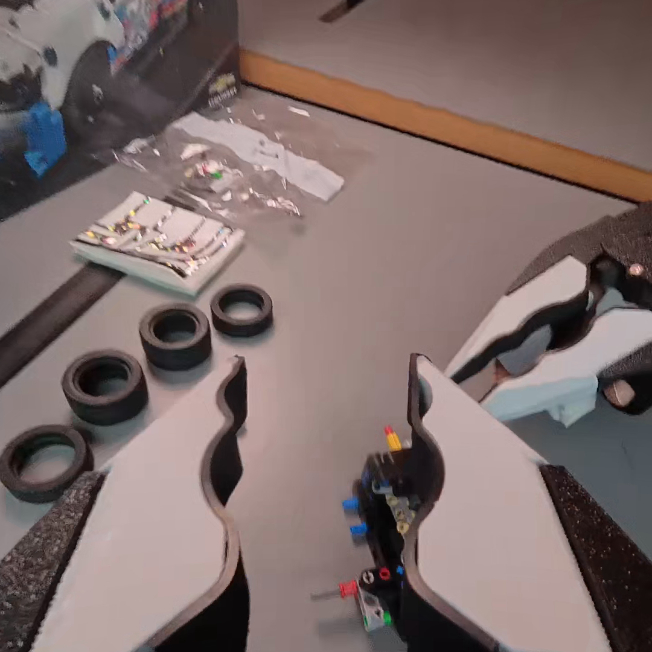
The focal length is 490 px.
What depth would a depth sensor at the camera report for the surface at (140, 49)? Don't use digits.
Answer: Four hundred sixty-three millimetres
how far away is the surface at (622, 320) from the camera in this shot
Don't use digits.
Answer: Two hundred thirty-six millimetres
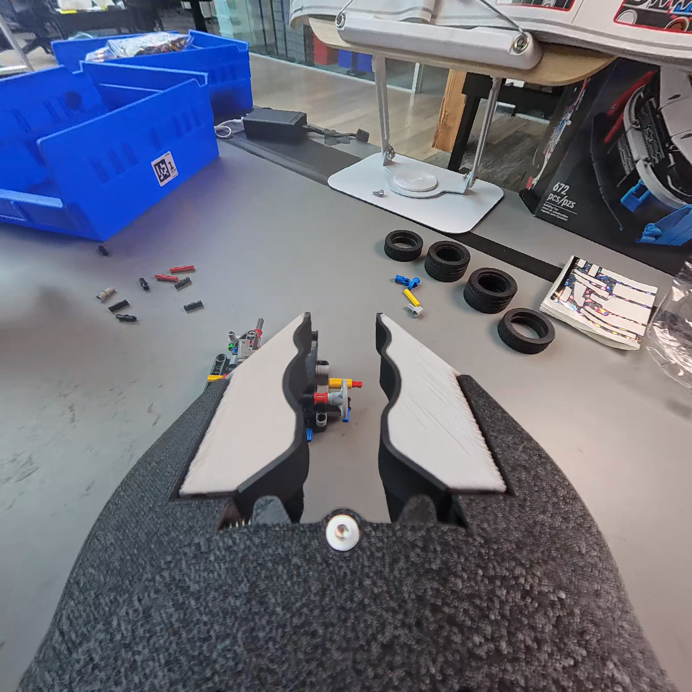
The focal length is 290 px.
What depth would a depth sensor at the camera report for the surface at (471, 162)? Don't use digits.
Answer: Two thousand one hundred sixty-one millimetres
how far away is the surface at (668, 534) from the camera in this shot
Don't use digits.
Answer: One hundred seventy-one millimetres
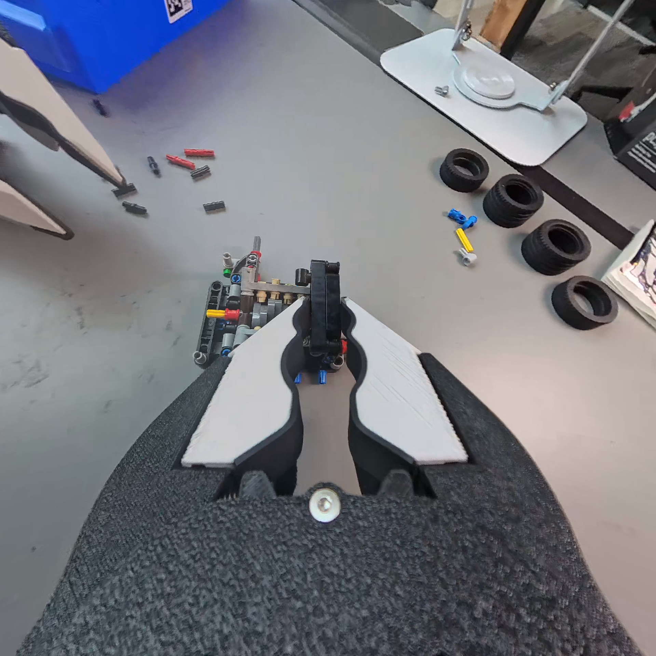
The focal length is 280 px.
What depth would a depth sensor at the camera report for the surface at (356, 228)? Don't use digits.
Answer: Two hundred thirty millimetres
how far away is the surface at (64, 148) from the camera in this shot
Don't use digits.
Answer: One hundred forty-five millimetres
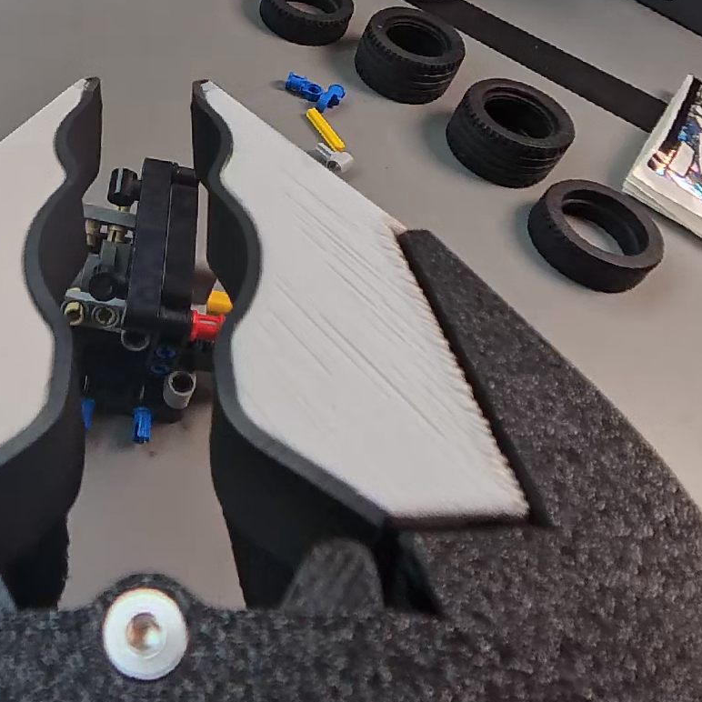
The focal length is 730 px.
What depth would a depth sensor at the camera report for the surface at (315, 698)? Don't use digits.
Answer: Fifty-seven millimetres
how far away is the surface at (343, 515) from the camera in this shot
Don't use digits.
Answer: Seventy-three millimetres
